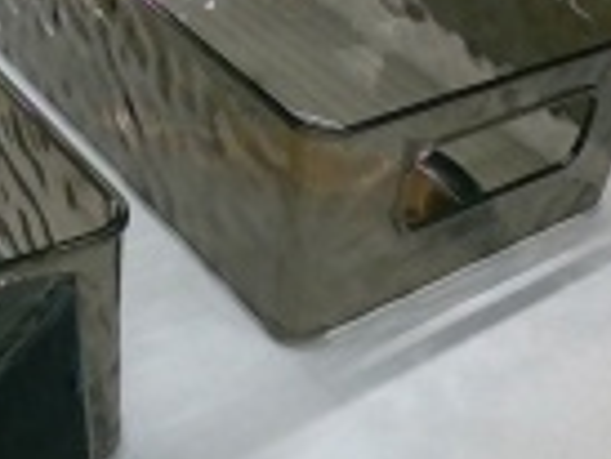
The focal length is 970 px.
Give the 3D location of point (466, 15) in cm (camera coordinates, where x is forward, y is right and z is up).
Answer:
(39.3, 6.6, 8.7)

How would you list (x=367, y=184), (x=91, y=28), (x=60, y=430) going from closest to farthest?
(x=60, y=430) < (x=367, y=184) < (x=91, y=28)

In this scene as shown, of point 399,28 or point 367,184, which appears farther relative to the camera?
point 399,28

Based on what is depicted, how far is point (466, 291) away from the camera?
1.038 feet

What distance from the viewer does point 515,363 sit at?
0.29m

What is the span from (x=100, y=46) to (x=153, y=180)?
47 mm

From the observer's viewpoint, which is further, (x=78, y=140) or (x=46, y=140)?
(x=78, y=140)

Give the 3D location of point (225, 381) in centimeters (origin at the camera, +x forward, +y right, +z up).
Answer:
(27.7, -2.2, -4.3)

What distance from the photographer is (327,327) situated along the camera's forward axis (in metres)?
0.29

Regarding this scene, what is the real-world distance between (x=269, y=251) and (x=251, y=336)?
0.103ft

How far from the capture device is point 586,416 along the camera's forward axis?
0.910ft

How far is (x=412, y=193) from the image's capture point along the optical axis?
0.29 metres

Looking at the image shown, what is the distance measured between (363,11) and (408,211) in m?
0.18

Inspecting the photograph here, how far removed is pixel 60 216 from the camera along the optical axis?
24.2 cm

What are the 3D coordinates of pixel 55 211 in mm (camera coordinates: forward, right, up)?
(245, -61, 4)

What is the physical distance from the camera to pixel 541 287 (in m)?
0.32

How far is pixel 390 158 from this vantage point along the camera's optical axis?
0.852 feet

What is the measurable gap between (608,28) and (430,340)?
0.13m

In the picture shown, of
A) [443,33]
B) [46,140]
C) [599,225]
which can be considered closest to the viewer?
[46,140]

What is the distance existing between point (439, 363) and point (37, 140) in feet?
0.43

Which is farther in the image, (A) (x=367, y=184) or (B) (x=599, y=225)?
(B) (x=599, y=225)

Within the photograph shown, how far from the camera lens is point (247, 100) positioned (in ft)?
0.84

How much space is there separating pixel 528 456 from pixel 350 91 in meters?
0.19
